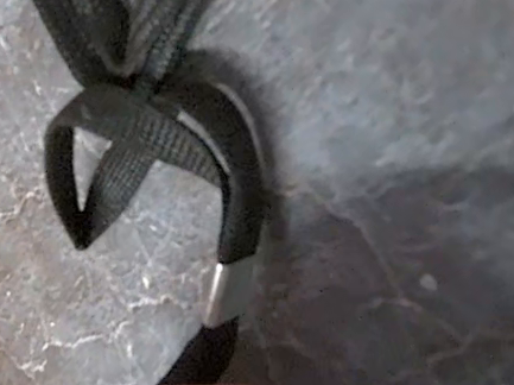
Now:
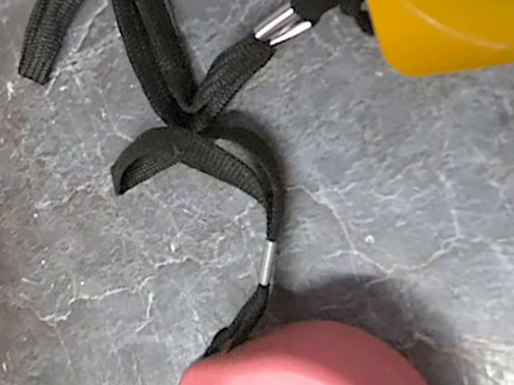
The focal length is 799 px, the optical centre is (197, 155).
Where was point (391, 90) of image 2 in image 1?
[441, 5]
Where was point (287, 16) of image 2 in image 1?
out of view
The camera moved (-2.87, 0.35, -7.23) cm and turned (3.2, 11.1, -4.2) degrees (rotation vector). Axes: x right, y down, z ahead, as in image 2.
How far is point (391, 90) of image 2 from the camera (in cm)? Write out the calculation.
Same point in image 1: (441, 5)
Lens distortion: small, but non-square pixels can throw off triangulation
Estimated depth ≈ 15.7 cm
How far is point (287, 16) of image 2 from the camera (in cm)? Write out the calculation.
Same point in image 1: out of view, so can't triangulate
Estimated depth ≈ 15.4 cm
